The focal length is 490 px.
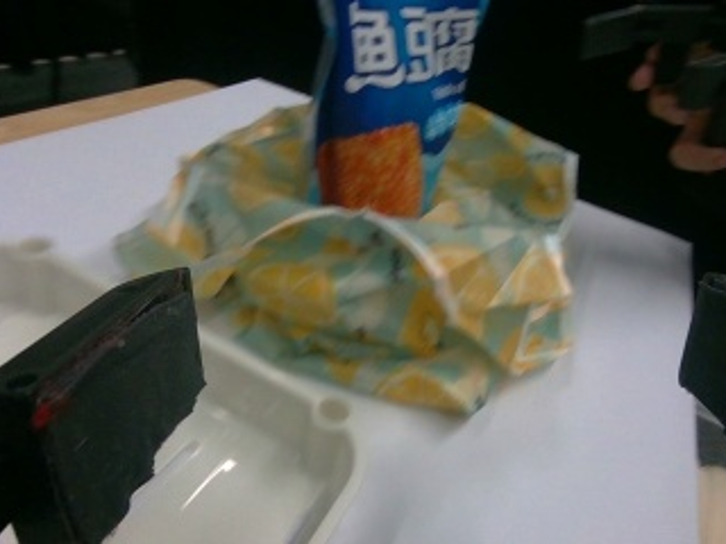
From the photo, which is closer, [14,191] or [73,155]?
[14,191]

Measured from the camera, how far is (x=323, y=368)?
24.5cm

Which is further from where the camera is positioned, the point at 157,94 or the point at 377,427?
the point at 157,94

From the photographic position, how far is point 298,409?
0.196 m

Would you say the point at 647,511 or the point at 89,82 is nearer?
the point at 647,511

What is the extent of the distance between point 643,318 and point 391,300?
0.722 ft

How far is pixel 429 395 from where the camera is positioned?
0.233 meters

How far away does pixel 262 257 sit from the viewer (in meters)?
0.227

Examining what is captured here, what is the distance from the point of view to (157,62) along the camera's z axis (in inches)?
55.41

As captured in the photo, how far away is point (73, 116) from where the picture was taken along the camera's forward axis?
0.486 meters

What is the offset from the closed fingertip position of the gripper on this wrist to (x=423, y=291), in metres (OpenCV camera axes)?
(0.009, 0.001, 0.097)

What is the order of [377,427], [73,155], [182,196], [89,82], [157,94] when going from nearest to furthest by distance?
1. [377,427]
2. [182,196]
3. [73,155]
4. [157,94]
5. [89,82]

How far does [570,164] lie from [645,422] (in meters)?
0.179

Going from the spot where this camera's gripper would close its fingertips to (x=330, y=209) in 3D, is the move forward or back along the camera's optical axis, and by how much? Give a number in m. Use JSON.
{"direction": "forward", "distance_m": 0.091}

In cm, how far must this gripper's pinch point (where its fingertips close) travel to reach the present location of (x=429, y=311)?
11.5

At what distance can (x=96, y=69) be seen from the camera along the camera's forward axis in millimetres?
2229

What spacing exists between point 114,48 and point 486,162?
8.330ft

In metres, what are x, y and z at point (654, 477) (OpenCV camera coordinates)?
(0.143, 0.101, 0.231)

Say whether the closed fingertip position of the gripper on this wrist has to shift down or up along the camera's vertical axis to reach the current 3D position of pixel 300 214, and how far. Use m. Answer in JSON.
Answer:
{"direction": "up", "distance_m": 0.032}

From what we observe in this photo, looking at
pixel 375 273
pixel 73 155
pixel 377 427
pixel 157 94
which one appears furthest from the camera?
pixel 157 94

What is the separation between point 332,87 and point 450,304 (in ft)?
0.365

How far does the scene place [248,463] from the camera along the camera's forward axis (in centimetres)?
20.5

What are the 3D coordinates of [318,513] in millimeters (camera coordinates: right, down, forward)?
(-17, 93, 191)

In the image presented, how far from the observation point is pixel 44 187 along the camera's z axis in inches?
13.67

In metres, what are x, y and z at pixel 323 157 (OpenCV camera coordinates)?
(-0.019, -0.057, 0.247)

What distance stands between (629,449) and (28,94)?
2.284 m

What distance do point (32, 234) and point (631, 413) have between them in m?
0.362
